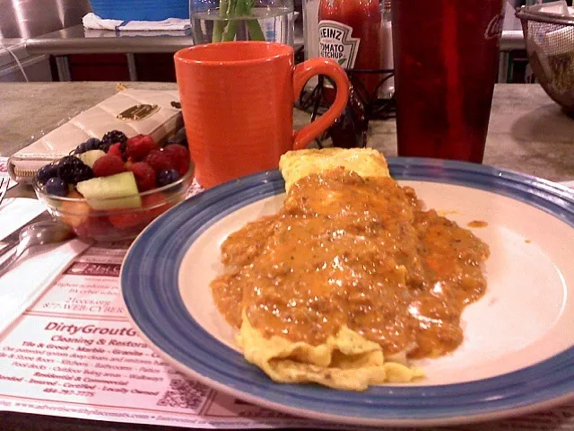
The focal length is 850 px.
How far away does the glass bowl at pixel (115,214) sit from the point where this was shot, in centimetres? Roughly 56cm
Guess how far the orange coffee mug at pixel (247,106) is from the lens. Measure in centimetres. Roughly 61cm
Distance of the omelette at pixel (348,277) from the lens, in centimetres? Roughly 47cm
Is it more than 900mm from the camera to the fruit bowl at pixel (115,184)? No
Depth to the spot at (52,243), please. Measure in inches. Roughly 23in
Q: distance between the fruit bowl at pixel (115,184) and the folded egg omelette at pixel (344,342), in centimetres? Roughly 20cm
